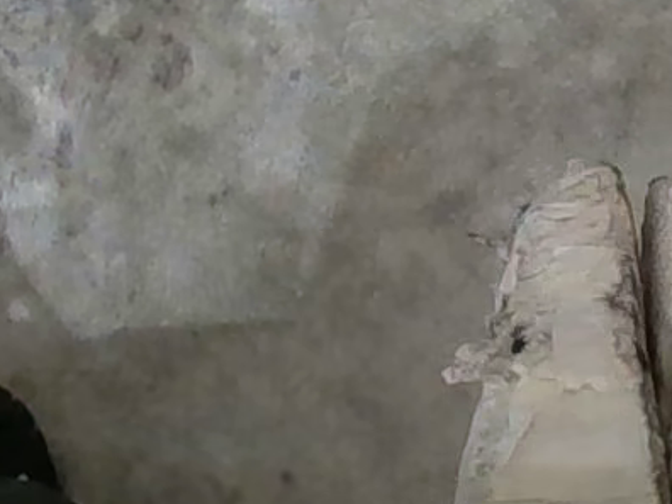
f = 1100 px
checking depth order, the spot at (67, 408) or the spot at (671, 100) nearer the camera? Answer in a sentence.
I'd say the spot at (671, 100).

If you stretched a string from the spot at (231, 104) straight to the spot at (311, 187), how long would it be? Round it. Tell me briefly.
Around 6 centimetres.

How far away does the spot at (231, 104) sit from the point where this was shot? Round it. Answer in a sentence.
That's 56 centimetres.

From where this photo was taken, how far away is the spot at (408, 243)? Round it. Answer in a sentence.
It's 55 centimetres away.

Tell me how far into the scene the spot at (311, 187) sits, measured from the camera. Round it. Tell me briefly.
Somewhere near 56 centimetres.

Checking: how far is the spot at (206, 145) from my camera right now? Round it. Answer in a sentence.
It's about 57 centimetres away.

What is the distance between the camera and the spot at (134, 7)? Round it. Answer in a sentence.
Its depth is about 57 centimetres.

